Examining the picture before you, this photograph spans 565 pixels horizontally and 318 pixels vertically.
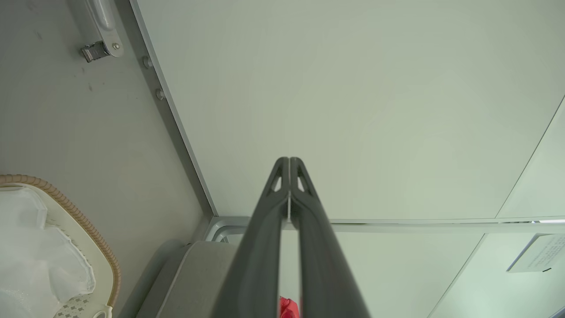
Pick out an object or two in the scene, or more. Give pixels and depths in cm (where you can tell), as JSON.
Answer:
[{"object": "clothing", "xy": [288, 308]}, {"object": "basket", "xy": [95, 247], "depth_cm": 35.5}]

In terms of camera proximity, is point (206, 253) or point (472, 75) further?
point (206, 253)

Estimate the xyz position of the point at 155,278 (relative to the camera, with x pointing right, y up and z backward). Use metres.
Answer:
(-0.413, -0.410, -0.661)

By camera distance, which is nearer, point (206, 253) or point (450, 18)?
point (450, 18)

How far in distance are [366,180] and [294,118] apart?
0.341 m

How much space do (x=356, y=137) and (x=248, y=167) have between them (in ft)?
1.261

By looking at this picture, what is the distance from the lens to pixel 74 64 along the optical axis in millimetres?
446

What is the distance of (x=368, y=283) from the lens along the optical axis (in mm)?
1073

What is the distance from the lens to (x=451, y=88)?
0.539 metres

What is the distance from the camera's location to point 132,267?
580 mm

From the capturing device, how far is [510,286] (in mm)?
971

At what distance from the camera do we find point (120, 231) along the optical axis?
550 mm

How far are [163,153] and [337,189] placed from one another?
62.9 cm

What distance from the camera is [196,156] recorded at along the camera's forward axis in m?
0.772

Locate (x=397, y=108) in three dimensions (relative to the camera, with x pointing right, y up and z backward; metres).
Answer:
(0.314, 0.115, -0.590)

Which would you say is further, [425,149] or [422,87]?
[425,149]

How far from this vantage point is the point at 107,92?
525 millimetres

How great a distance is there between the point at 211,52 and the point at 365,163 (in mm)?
574
